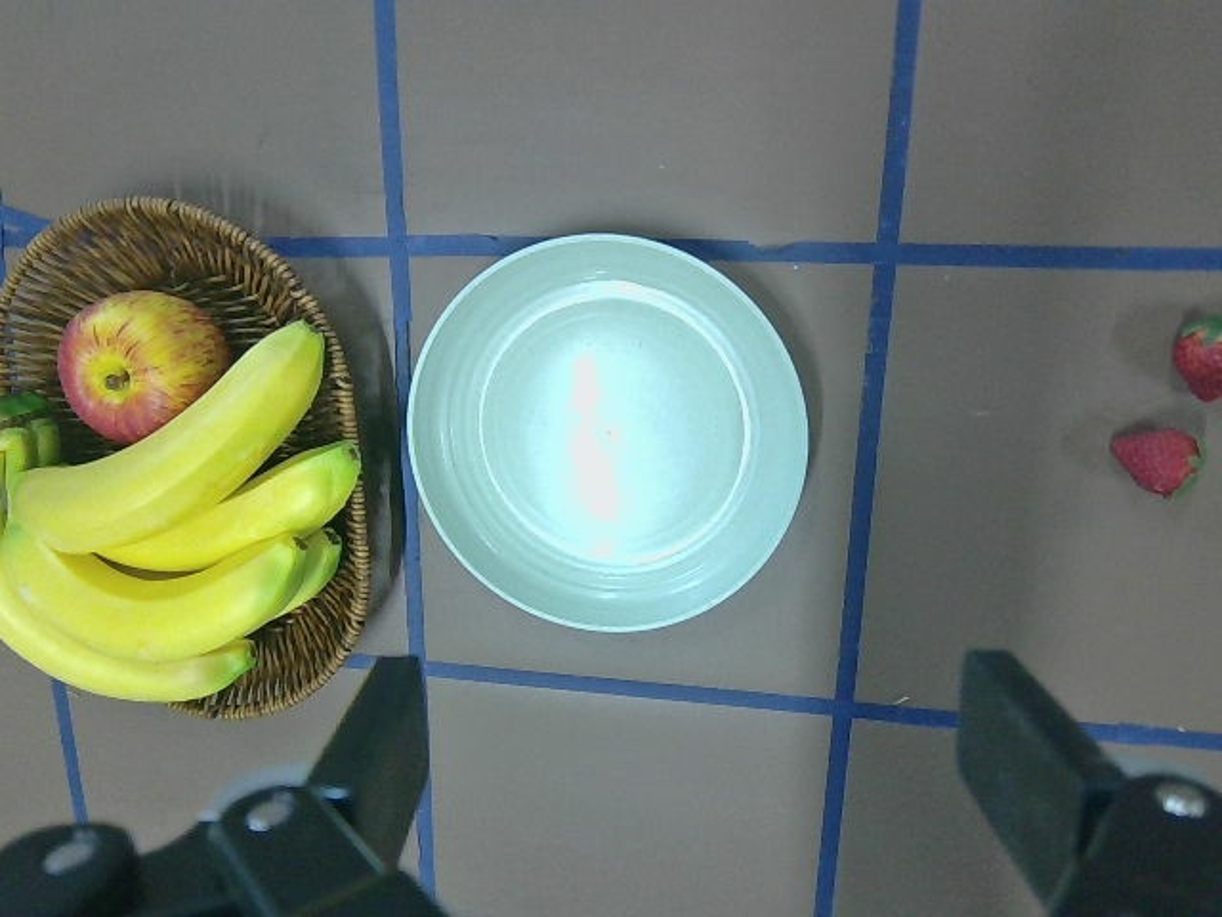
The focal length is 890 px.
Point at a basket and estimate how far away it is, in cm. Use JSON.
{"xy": [134, 243], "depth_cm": 44.8}
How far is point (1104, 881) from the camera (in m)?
0.080
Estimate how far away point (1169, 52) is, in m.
0.375
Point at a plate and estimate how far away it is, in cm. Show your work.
Position in the image: (608, 434)
Endpoints: (440, 321), (775, 545)
Size in the image = sqrt((775 - 440)^2 + (545 - 321)^2) = 403 px
Physical size ≈ 19.6 cm
Distance from the camera = focal length * physical size / size in the image = 890 * 19.6 / 403 = 43.3 cm
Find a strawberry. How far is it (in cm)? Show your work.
Position in the image: (1159, 459)
Endpoints: (1142, 432), (1185, 484)
Size in the image = sqrt((1185 - 1142)^2 + (484 - 432)^2) = 67 px
Physical size ≈ 2.8 cm
Distance from the camera = focal length * physical size / size in the image = 890 * 2.8 / 67 = 37.2 cm
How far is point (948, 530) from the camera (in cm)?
44.3
